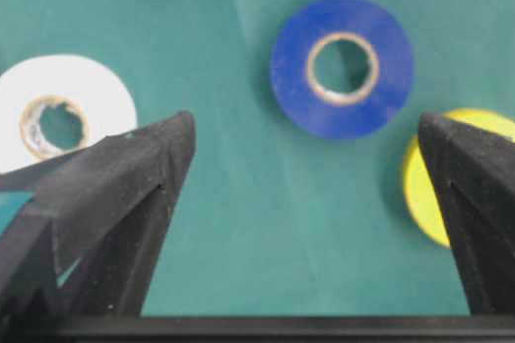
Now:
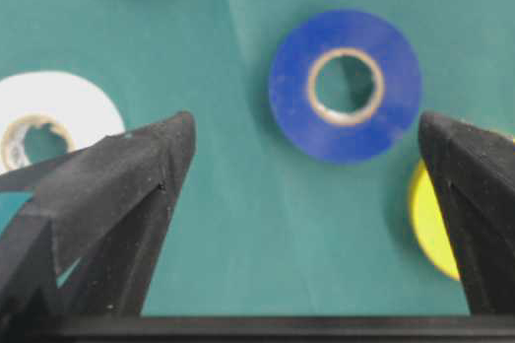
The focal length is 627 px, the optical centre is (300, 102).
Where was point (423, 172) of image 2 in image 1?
[415, 148]
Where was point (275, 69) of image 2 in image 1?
[276, 52]
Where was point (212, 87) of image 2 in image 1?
[216, 69]
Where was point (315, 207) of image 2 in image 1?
[314, 181]
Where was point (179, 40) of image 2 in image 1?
[185, 25]
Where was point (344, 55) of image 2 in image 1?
[341, 39]
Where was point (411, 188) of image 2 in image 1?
[403, 162]
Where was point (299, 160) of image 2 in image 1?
[299, 137]
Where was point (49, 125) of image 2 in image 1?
[64, 105]
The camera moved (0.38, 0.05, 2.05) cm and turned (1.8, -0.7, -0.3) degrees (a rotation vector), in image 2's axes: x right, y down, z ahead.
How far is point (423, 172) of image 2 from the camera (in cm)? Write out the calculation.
In image 1: (415, 148)
Lens distortion: small
With the camera's turn undone = (415, 148) rotated by (-1.8, 0.7, 0.3) degrees = (423, 169)
Parallax in y = 169 - 172 = -3 px, too small to triangulate
Depth by eye ≈ 31.1 cm
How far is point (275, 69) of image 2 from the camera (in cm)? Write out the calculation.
In image 1: (276, 52)
Lens distortion: small
With the camera's turn undone = (276, 52) rotated by (-1.8, 0.7, 0.3) degrees = (284, 72)
Parallax in x = 284 - 275 = 9 px, too small to triangulate
Depth by eye ≈ 30.7 cm
